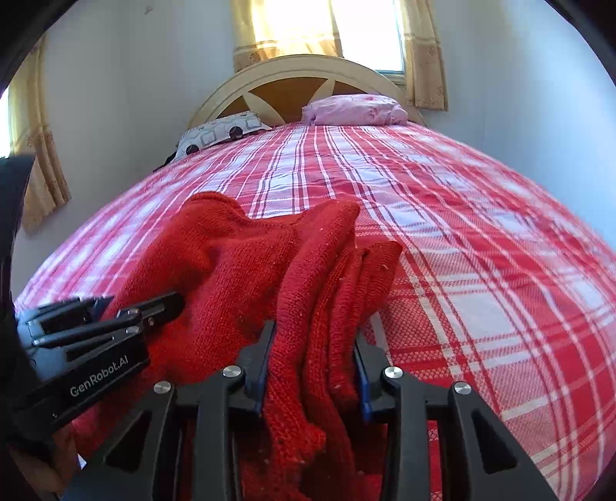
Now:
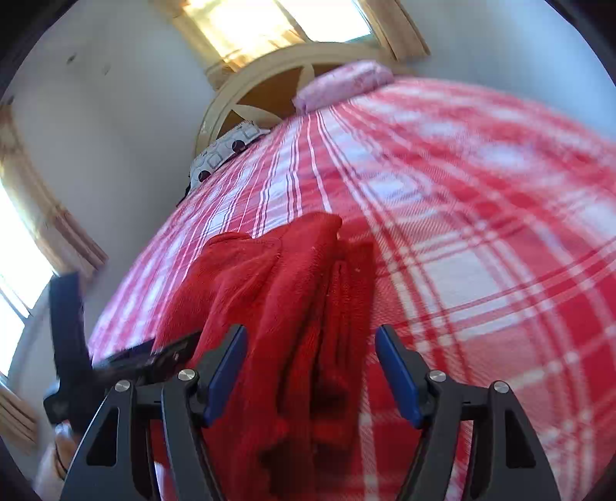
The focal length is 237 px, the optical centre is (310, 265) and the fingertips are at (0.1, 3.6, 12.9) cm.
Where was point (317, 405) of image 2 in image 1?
[344, 411]
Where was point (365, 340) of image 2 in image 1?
[396, 356]
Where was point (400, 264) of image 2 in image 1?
[428, 290]
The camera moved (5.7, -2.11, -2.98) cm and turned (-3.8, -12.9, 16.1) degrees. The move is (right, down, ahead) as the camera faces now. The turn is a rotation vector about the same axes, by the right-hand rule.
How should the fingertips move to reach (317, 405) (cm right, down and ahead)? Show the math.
Same point in image 1: (344, 411)
Lens distortion: too large to triangulate
Depth ≈ 11.6 cm
Right of the camera ≈ 0.4 cm
Down from the camera ≈ 7.8 cm
From the fingertips = (right, down, depth) − fingertips = (0.4, 7.8, 11.6) − (0.1, 3.6, 12.9) = (0.3, 4.2, -1.3) cm
Between the fingers? no
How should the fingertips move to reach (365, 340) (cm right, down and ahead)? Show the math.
Same point in image 1: (396, 356)
Lens distortion: too large to triangulate
Depth ≈ 14.1 cm
Right of the camera ≈ 3.5 cm
Down from the camera ≈ 4.7 cm
From the fingertips = (right, down, depth) − fingertips = (3.5, 4.7, 14.1) − (0.1, 3.6, 12.9) = (3.4, 1.1, 1.2) cm
Between the fingers? maybe
